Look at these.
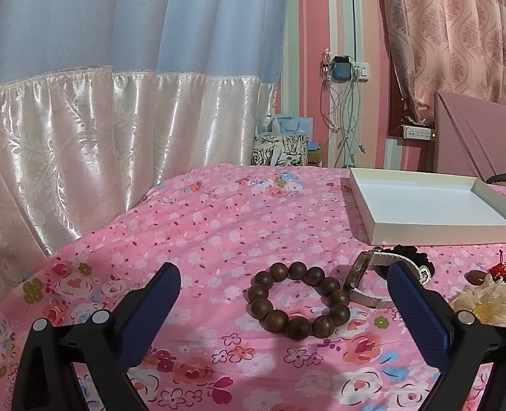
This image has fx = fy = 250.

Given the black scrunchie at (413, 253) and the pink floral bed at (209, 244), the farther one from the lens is the pink floral bed.
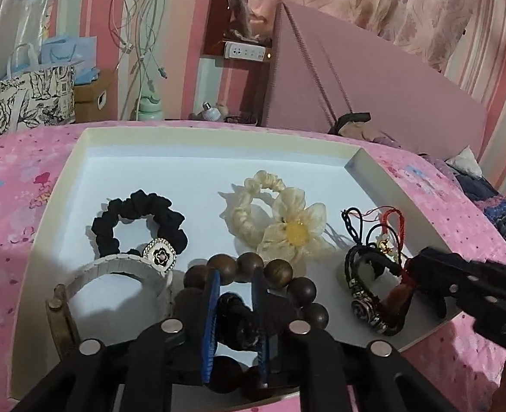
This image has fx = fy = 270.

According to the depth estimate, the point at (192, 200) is 220 mm from the camera.
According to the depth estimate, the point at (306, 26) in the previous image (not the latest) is 960 mm from the camera.
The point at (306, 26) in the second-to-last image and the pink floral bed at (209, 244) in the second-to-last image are 1154 mm apart.
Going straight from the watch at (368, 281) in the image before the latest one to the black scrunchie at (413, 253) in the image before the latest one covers 68 mm.
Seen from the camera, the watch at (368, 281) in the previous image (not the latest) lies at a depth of 231 mm.
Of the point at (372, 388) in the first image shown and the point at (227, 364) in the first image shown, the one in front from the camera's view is the point at (372, 388) in the first image shown.
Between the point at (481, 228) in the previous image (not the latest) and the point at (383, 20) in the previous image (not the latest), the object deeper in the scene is the point at (383, 20) in the previous image (not the latest).
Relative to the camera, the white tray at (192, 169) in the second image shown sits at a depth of 252 mm.
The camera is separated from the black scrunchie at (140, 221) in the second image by 187 mm.
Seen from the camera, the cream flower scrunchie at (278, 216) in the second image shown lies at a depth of 191 mm.
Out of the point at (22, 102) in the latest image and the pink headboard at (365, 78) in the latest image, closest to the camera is the point at (22, 102) in the latest image.
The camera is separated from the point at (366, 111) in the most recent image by 1025 mm.
